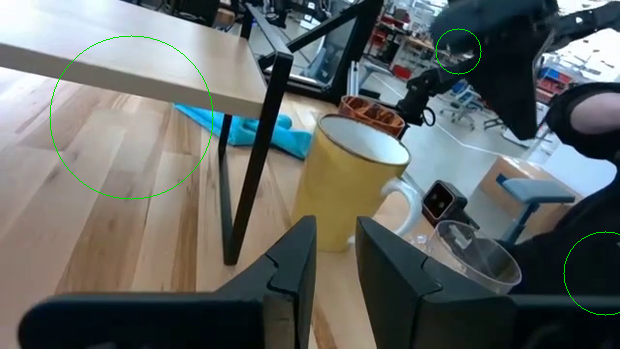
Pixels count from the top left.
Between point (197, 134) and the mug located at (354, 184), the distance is 257 mm.
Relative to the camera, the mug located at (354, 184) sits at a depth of 278 mm.
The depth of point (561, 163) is 2646 mm.
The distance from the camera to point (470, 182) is 2850 mm.
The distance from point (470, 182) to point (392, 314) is 3125 mm.
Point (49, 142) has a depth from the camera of 321 mm.
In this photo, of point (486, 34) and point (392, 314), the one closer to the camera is point (392, 314).
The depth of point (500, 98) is 224 mm.
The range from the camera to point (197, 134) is 431 mm.
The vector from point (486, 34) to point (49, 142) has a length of 407 mm.
